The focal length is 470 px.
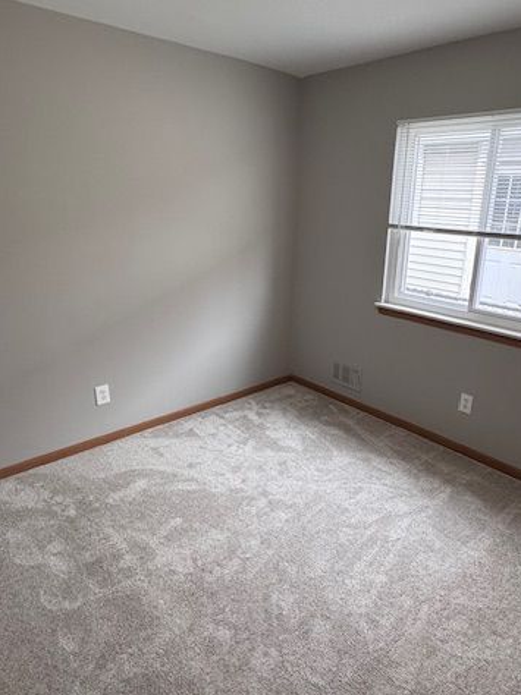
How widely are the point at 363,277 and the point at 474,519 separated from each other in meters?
1.64

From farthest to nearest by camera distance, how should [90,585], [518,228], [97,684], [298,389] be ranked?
1. [298,389]
2. [518,228]
3. [90,585]
4. [97,684]

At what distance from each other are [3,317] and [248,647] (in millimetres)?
1877

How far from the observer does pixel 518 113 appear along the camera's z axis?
2301 mm

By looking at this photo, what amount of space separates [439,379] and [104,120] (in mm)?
2414

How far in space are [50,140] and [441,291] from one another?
7.60 ft

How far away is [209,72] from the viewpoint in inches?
111

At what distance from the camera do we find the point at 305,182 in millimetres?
3434

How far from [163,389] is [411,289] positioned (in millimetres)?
1750

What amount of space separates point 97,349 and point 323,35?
2.13 metres

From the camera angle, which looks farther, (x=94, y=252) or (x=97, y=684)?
(x=94, y=252)

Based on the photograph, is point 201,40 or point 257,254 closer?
point 201,40

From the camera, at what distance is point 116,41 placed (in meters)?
2.43

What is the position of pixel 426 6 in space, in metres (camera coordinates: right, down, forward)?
(0.74, -1.51, 2.00)

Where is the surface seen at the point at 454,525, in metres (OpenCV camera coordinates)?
(0.92, 0.84, 2.24)

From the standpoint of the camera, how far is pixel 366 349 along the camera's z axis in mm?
3281

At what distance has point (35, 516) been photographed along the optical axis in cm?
229

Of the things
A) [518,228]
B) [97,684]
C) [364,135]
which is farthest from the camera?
[364,135]

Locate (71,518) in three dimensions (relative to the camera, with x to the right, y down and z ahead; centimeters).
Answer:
(-88, 79, 228)

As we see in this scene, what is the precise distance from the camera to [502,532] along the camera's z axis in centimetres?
219

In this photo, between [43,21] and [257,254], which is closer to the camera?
[43,21]

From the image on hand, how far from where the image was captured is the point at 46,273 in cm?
251

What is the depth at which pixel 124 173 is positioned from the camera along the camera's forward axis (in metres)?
2.64
